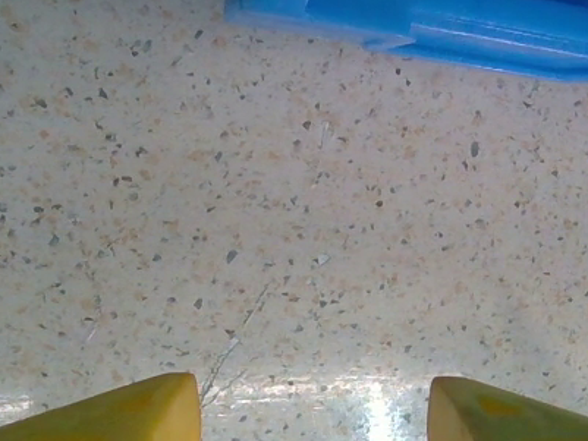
| pixel <173, 153> depth | 176 millimeters |
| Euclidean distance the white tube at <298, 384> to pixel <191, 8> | Not in this picture |
| measured distance pixel <175, 62> to pixel <333, 384> | 124 millimeters |
| the bare table at <56, 139> camera distance | 166 millimeters |
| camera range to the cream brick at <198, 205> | Not visible |
